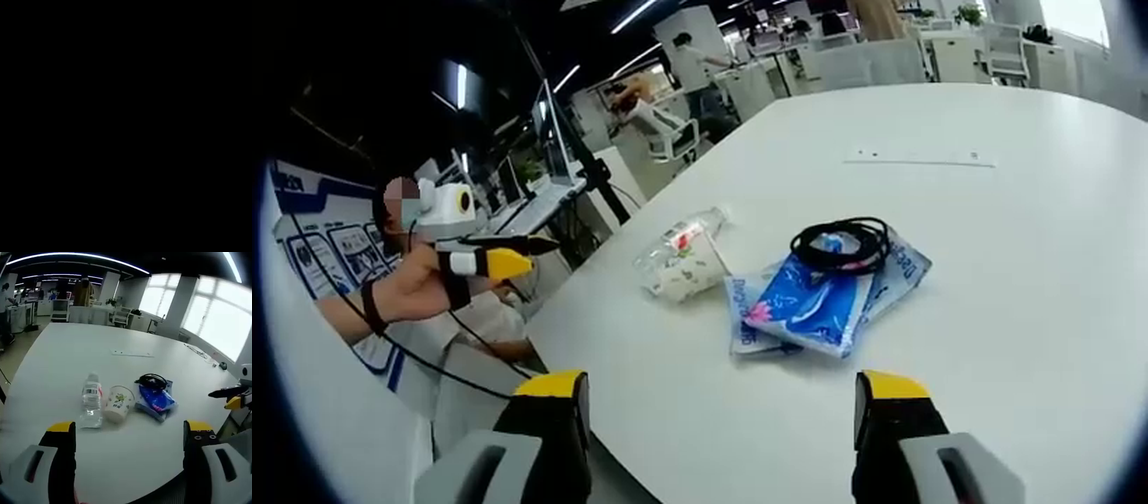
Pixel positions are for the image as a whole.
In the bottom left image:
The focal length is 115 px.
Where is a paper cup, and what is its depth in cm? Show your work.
Position in the image: (118, 403)
Edge pixels: (106, 400), (129, 408)
Apparent span = √((129 - 106)² + (408 - 400)²) = 24 px
True span ≈ 5.9 cm
Distance = focal length × true span / apparent span = 115 × 5.9 / 24 = 28.3 cm
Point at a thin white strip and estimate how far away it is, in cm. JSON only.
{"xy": [132, 353], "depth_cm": 65.5}
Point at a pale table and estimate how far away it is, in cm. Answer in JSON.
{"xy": [61, 352], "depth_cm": 46.2}
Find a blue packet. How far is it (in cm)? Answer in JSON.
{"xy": [155, 400], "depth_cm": 35.8}
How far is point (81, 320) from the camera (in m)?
1.019
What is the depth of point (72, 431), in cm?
8.4
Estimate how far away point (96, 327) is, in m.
0.935
